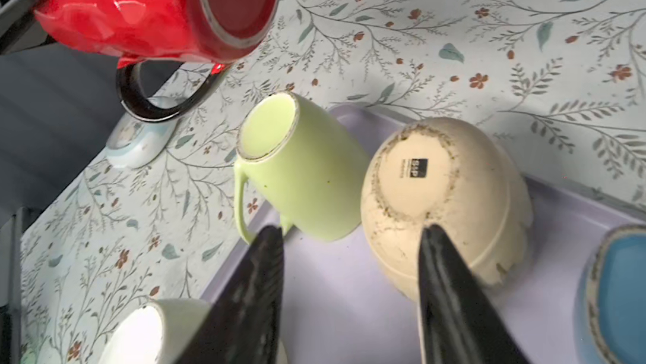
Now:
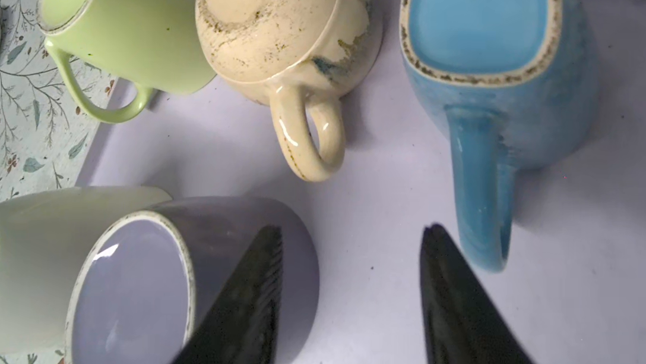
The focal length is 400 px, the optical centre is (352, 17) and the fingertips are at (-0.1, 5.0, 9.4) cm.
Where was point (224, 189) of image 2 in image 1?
out of view
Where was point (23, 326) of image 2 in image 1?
out of view
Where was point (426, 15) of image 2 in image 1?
[616, 304]
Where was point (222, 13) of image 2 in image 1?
[394, 200]
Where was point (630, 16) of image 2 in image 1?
out of view
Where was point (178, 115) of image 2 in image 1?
[308, 261]
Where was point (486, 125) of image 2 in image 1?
out of view
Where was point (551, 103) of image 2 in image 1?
out of view
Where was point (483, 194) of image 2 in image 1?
out of view
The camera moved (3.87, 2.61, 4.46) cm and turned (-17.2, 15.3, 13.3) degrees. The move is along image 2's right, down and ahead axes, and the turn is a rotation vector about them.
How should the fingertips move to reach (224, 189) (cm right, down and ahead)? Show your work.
In image 1: out of view, so can't triangulate
Depth: about 26.8 cm
Right of the camera: about -8.6 cm
Down from the camera: about 10.8 cm
Offset = (right, down, depth) - fingertips = (-8.6, 10.8, 26.8) - (-0.1, 5.0, 9.4) = (-8.5, 5.8, 17.4) cm
Between the fingers? no
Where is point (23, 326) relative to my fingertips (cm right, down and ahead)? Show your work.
In image 1: out of view, so can't triangulate
Depth: about 19.4 cm
Right of the camera: about -15.9 cm
Down from the camera: about 14.1 cm
Offset = (right, down, depth) - fingertips = (-15.9, 14.1, 19.4) - (-0.1, 5.0, 9.4) = (-15.8, 9.1, 10.0) cm
Between the fingers? no
